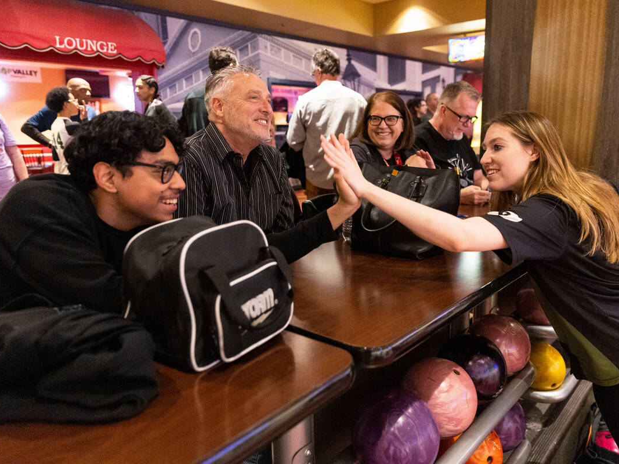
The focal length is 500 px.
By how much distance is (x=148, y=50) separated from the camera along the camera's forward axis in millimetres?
6435

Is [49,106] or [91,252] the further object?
[49,106]

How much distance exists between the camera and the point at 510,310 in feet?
9.00

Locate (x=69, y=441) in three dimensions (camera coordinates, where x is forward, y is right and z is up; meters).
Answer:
(0.76, -0.36, -0.32)

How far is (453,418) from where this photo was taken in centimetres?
152

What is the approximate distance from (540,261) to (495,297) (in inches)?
31.7

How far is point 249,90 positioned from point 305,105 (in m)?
1.76

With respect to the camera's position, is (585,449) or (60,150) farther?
(60,150)

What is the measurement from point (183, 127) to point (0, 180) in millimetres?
1520

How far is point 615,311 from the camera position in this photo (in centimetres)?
159

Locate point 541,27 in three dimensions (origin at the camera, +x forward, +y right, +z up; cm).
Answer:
(250, 117, 103)

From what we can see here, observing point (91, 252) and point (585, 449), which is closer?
point (91, 252)

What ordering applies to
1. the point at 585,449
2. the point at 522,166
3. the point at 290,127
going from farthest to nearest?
the point at 290,127 > the point at 585,449 > the point at 522,166

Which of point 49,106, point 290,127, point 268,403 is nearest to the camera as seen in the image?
point 268,403

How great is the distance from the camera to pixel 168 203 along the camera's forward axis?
50.7 inches

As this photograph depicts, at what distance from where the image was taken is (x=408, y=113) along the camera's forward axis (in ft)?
9.16

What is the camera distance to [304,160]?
156 inches

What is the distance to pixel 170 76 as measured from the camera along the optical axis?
7913 mm

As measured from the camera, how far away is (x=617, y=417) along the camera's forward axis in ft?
5.55

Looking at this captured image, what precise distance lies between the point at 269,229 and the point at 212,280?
126 cm

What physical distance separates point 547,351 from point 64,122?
431 cm

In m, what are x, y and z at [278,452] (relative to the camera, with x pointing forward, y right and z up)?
(1.13, -0.07, -0.50)

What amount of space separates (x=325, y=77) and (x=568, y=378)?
2.76m
